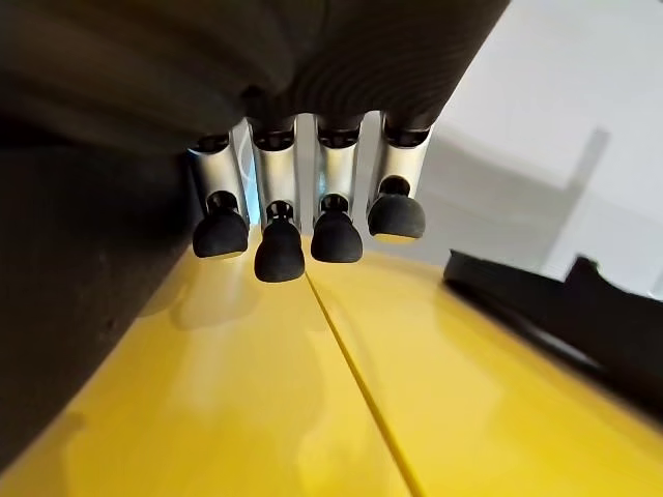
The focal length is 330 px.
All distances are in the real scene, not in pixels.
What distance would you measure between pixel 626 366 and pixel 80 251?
0.244 metres

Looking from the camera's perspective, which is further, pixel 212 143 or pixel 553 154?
pixel 553 154

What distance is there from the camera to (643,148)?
2.032 ft

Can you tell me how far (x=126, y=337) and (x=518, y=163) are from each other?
2.209 feet

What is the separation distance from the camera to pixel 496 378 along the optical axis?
159 millimetres

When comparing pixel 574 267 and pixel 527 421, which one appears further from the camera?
pixel 574 267

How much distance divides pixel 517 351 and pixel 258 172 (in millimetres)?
191

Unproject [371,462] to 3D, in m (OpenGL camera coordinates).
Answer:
(0.015, -0.054, -0.090)

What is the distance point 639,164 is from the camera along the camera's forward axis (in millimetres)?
631

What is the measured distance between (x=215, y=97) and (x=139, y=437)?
7.9 cm

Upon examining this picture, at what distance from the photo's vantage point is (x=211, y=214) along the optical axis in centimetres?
11.2

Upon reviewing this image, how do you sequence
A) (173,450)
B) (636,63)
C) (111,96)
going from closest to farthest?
(111,96) < (173,450) < (636,63)

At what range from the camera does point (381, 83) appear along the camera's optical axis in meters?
0.074

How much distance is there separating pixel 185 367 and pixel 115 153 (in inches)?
2.67

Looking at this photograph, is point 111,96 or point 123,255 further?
point 123,255

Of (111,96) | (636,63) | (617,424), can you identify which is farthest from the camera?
(636,63)

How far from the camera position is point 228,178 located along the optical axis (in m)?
0.112

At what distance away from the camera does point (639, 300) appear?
0.172 metres

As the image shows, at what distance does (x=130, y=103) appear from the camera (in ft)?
0.184

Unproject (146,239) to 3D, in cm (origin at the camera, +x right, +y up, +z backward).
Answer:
(-4.8, 0.7, -9.4)

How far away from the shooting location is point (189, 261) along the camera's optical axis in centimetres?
19.2

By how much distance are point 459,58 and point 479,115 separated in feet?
1.863

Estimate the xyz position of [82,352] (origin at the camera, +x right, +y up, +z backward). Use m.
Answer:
(-0.054, -0.021, -0.077)
